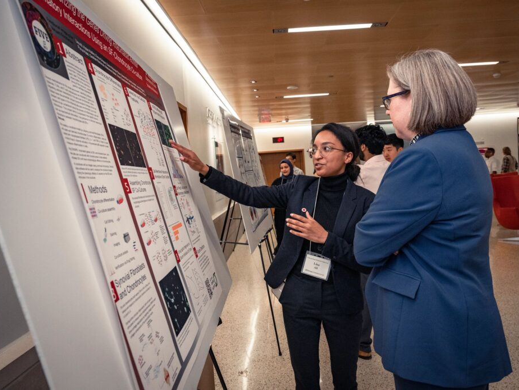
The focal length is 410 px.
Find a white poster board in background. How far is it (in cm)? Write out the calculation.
Location: (247, 175)
Edge pixels: (221, 108), (256, 246)
Size in the image = sqrt((256 - 221)**2 + (246 - 108)**2) = 142 px
True size ~ 92.4 cm
Distance = focal length * true size / size in the image = 410 * 92.4 / 142 = 266.8 cm
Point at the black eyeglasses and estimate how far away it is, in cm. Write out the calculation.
Location: (322, 151)
Edge pixels: (307, 152), (344, 150)
Size in the image = sqrt((344 - 307)**2 + (152 - 150)**2) = 37 px
True size ~ 15.0 cm
Distance = focal length * true size / size in the image = 410 * 15.0 / 37 = 166.2 cm
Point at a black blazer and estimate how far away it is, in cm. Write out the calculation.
Location: (294, 243)
Edge pixels: (211, 167), (367, 272)
Size in the image = sqrt((367 - 211)**2 + (272 - 167)**2) = 188 px
True size ~ 75.1 cm
Distance = focal length * true size / size in the image = 410 * 75.1 / 188 = 163.8 cm
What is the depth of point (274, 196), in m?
1.78
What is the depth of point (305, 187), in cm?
171.9
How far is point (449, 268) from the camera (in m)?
1.12
